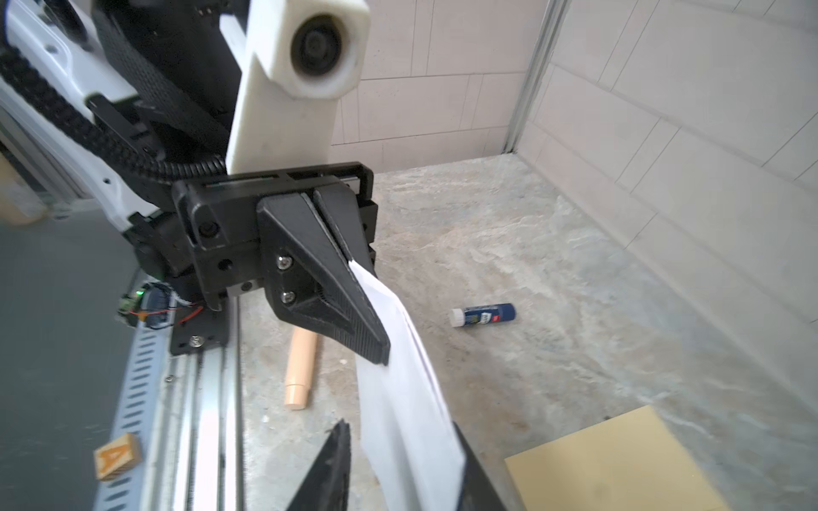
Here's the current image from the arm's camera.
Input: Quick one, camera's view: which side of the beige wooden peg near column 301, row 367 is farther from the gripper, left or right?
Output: Left
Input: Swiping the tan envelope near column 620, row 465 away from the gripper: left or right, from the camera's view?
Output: Right
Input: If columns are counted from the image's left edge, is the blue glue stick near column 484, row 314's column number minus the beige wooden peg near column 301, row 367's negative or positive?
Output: Positive
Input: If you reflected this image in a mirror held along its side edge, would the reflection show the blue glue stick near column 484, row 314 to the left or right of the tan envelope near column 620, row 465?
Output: Right
